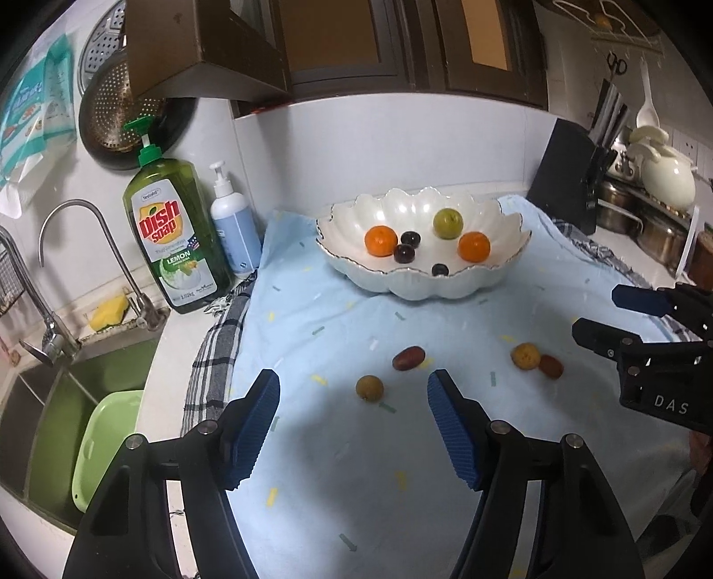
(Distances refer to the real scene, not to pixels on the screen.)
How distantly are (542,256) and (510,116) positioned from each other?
33.2 cm

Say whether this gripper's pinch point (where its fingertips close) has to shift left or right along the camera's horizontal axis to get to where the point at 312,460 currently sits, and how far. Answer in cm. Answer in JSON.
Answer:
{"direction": "left", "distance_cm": 3.0}

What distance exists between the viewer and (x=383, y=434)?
0.626ft

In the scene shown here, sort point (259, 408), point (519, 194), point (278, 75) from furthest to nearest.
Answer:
point (519, 194), point (278, 75), point (259, 408)

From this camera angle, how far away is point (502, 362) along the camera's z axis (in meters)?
0.224

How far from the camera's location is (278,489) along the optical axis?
15.9cm

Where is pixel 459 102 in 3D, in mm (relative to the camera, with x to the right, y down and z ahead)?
(198, -374, 381)

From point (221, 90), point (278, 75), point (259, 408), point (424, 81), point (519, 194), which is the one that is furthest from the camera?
point (519, 194)

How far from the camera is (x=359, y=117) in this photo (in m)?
0.371

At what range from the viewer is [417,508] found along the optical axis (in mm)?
140

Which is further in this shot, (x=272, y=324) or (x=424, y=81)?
(x=424, y=81)

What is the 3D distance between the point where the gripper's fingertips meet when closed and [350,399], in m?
0.100

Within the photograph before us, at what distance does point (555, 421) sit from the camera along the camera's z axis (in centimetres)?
16.5

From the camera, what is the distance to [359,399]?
0.219 m

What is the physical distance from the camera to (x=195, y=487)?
0.048 m

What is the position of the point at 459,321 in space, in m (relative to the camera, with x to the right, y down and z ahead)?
(0.112, 0.020, 0.274)

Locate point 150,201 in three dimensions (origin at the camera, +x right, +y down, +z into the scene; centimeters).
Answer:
(-25.3, -12.6, 25.5)

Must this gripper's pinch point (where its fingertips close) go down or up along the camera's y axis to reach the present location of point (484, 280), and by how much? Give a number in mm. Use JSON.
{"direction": "up", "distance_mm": 58}

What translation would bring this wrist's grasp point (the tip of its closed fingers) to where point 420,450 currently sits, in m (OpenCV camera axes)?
(0.050, 0.073, 0.046)

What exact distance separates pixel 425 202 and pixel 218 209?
0.336 metres

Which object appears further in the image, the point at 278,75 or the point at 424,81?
the point at 424,81

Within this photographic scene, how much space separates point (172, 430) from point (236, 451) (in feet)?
0.688

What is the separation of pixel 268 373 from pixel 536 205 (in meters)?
0.632

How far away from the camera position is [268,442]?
0.192 metres

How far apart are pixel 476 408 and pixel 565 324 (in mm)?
251

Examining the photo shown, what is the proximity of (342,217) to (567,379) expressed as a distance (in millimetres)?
369

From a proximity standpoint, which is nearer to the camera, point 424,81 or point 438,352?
point 438,352
